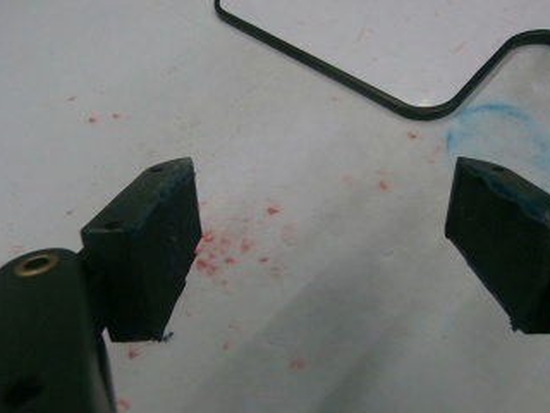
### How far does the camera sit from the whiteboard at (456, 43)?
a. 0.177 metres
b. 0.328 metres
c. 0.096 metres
a

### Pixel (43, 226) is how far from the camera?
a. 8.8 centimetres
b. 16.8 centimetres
b

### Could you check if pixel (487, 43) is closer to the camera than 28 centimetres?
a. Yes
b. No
a

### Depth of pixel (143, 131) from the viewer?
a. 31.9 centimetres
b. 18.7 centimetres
b

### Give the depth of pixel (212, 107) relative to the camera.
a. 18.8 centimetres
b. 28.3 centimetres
a

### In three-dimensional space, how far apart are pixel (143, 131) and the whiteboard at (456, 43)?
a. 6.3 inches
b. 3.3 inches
a

